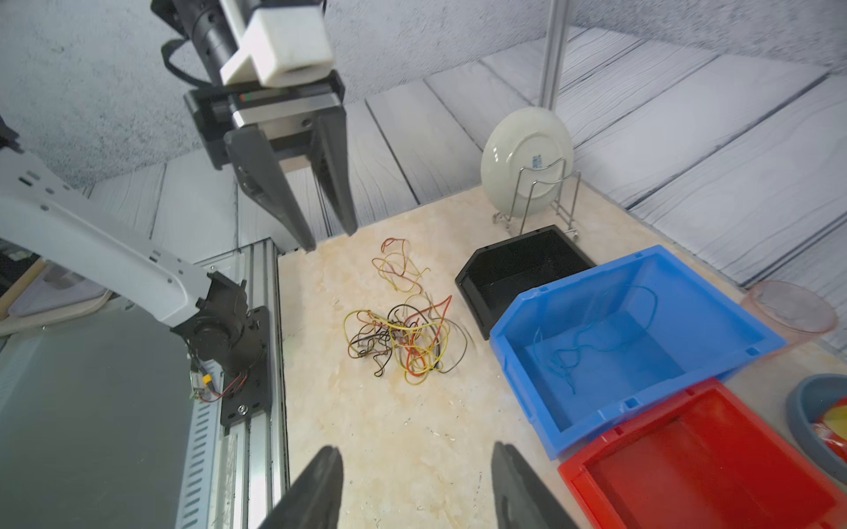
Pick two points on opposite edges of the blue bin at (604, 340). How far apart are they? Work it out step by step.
Actual size ~ 15.2 cm
Opposite edges: (601, 265), (664, 399)
Size in the image = sqrt((664 - 601)**2 + (399 - 265)**2) = 148 px
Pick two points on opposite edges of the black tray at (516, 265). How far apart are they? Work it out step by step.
Actual size ~ 18.0 cm
Opposite edges: (468, 304), (566, 237)
Size in the image = sqrt((566 - 468)**2 + (304 - 237)**2) = 119 px
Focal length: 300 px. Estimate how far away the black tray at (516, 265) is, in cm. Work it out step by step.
Depth = focal length * actual size / size in the image = 300 * 18.0 / 119 = 45.4 cm
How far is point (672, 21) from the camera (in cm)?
44.4
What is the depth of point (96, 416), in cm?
46.5
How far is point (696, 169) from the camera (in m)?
0.470
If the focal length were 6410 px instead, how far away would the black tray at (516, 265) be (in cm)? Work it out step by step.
Depth = focal length * actual size / size in the image = 6410 * 18.0 / 119 = 969.6 cm
